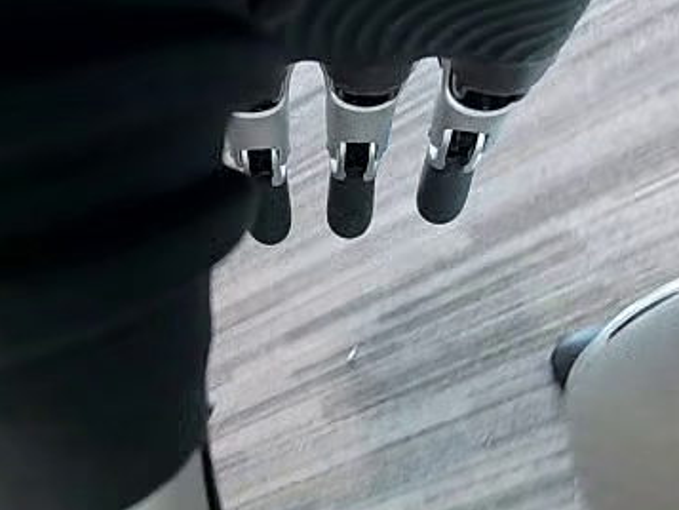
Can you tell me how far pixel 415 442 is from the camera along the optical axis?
22.47 inches

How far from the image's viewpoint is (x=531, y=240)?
56.3 centimetres

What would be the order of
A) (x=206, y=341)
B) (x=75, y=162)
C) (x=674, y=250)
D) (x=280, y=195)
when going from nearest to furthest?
(x=75, y=162)
(x=206, y=341)
(x=280, y=195)
(x=674, y=250)

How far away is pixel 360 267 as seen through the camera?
0.623m

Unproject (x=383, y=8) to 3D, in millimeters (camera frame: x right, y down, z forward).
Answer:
(6, -32, 76)

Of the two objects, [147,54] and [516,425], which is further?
[516,425]

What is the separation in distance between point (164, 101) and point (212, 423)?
0.656m

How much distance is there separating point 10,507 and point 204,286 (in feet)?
0.092

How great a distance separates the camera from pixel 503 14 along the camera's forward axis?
0.081 metres

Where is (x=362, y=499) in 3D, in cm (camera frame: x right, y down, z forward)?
(2.2, 24.7, 58.0)

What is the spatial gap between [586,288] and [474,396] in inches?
5.71

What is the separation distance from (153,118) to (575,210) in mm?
558

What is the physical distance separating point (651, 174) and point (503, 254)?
0.484 feet

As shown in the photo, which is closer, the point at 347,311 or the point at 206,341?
the point at 206,341

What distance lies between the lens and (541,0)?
8.0 cm

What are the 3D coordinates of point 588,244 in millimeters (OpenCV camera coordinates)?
(230, -10, 544)

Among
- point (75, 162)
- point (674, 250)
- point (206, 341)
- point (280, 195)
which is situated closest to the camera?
point (75, 162)

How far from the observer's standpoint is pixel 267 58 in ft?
0.208

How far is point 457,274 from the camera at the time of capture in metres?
0.583

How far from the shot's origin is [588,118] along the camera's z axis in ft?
1.853

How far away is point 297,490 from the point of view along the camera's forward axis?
1.990 feet

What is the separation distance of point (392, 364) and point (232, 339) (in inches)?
7.68

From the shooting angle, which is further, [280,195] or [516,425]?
[516,425]
